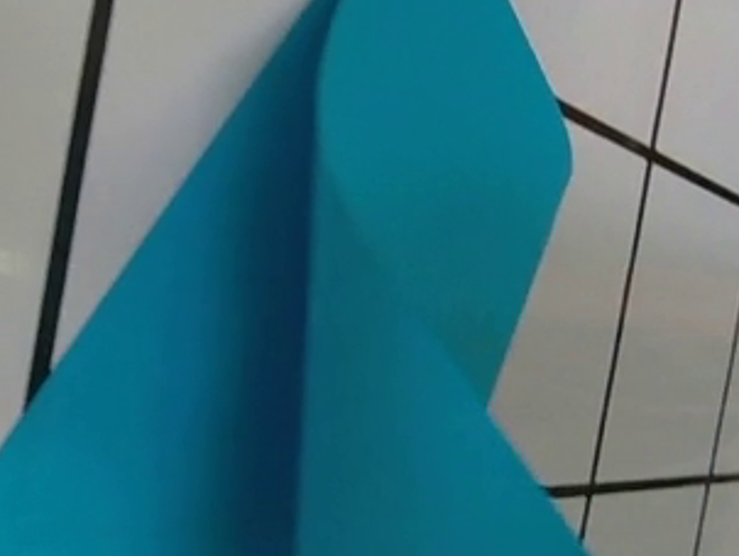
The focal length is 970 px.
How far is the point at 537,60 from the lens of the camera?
0.797 feet

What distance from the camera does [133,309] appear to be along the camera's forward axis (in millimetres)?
153

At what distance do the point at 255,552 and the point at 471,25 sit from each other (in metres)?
0.120

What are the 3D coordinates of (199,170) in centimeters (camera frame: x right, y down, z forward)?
(-2.9, -1.8, 16.1)

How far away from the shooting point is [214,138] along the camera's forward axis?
0.535 feet

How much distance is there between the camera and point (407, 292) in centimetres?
20.9

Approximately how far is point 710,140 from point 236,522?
22.9cm

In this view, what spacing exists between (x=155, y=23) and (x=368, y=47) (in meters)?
0.052

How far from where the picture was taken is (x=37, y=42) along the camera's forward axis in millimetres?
134

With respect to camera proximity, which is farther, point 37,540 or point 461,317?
point 461,317

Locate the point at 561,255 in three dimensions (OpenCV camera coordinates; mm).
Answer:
(49, -6, 266)

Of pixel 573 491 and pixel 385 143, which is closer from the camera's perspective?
pixel 385 143

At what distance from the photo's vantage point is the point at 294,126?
17.7 cm

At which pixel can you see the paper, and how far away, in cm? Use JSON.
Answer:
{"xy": [336, 358], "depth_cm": 19.0}

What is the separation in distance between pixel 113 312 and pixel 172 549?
4.3cm

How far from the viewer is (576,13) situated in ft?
0.838

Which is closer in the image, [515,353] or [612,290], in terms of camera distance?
[515,353]

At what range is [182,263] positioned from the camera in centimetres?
15.9
